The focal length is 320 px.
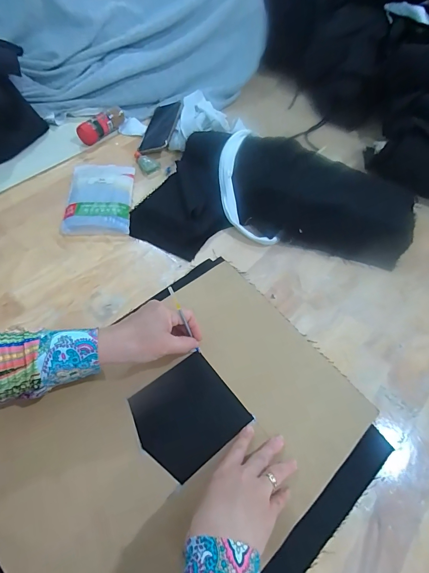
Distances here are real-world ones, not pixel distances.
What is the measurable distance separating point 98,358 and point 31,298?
199 millimetres

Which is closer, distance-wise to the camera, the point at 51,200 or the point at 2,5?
the point at 51,200

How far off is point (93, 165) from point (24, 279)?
10.76 inches

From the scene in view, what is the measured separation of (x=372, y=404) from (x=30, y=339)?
0.420 m

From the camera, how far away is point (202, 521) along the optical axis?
271 millimetres

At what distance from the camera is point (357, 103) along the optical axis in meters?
0.764

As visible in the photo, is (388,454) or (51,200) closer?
(388,454)

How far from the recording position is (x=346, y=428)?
1.299 feet

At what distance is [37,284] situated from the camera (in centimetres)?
49.2

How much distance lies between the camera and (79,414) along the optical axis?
394mm

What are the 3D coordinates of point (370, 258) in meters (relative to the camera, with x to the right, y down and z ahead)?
(0.264, -0.047, 0.541)

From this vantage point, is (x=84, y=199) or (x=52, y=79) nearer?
(x=84, y=199)

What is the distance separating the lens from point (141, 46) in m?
0.735

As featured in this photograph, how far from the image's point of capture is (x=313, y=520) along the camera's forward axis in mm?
345

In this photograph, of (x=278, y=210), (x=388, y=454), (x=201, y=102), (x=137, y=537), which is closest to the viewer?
(x=137, y=537)

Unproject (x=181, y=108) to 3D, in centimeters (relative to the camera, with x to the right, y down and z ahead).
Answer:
(-7.1, -38.0, 68.7)

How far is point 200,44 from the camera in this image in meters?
0.752

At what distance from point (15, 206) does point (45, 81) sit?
13.94 inches

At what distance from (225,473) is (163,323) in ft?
0.551

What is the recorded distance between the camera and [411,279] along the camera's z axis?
52.5 cm

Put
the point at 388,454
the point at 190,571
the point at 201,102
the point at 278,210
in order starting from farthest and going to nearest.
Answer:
the point at 201,102
the point at 278,210
the point at 388,454
the point at 190,571

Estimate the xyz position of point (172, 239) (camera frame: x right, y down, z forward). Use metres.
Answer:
(-0.072, -0.080, 0.548)

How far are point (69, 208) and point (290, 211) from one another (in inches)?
15.09
